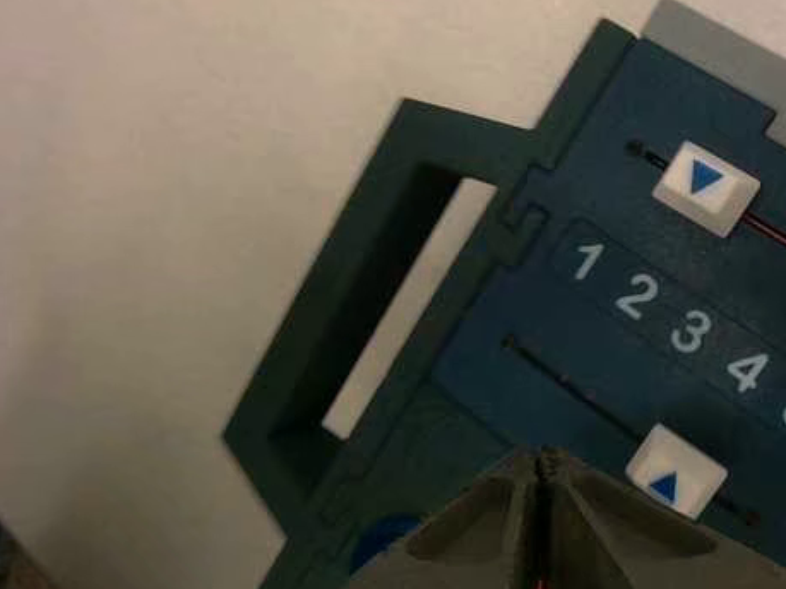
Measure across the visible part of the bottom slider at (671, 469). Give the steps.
True size: about 1.9 cm
Endpoints: (639, 448), (711, 497)
Size in pixels = sqrt((711 - 639)^2 + (497 - 448)^2) = 87 px
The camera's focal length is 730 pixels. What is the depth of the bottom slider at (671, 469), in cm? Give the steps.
Depth = focal length * true size / size in pixels = 730 * 1.9 / 87 = 15.9 cm
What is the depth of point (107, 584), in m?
0.37
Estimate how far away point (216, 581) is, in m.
0.34
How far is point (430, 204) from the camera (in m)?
0.21
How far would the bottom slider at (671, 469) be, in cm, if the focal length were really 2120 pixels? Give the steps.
Depth = focal length * true size / size in pixels = 2120 * 1.9 / 87 = 46.3 cm
